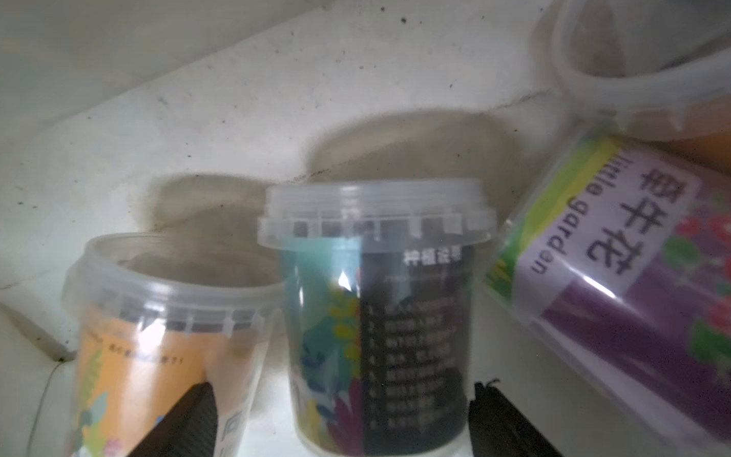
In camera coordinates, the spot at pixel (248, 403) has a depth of 113 millimeters.
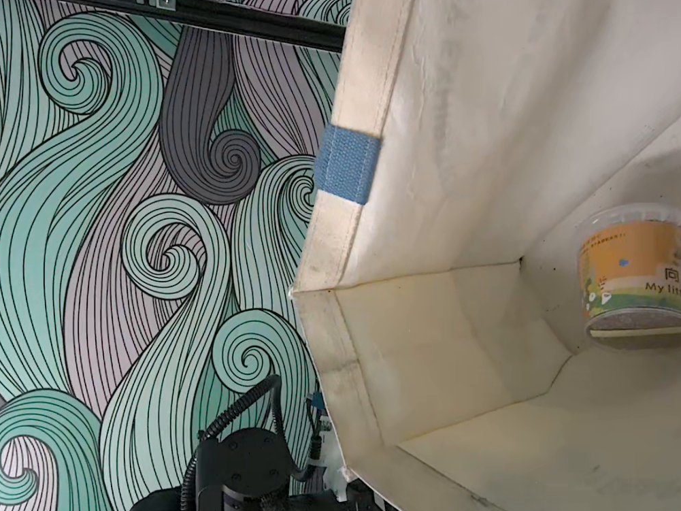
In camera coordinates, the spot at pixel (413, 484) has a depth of 250 millimeters.
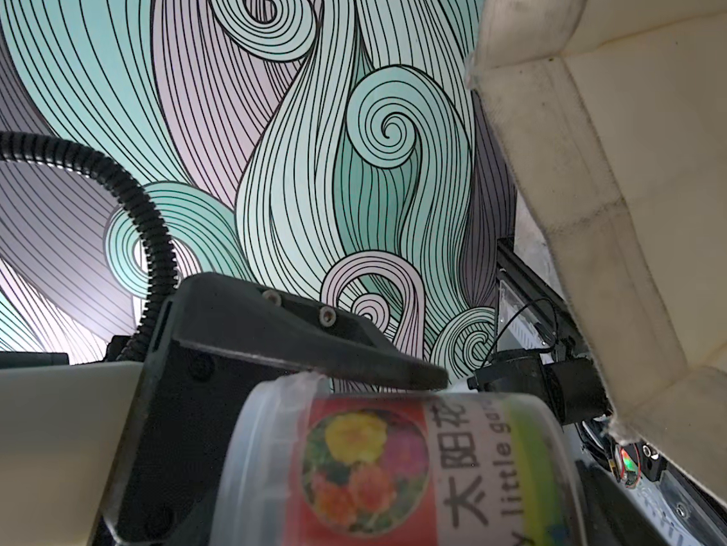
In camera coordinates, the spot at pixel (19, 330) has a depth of 701 millimeters.
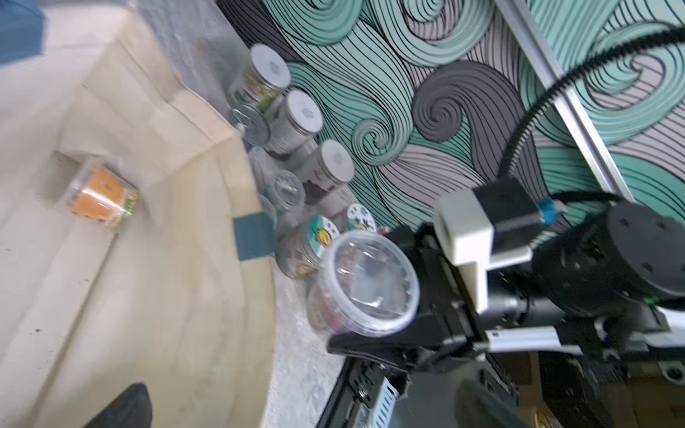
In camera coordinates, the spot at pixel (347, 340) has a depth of 230 millimeters.
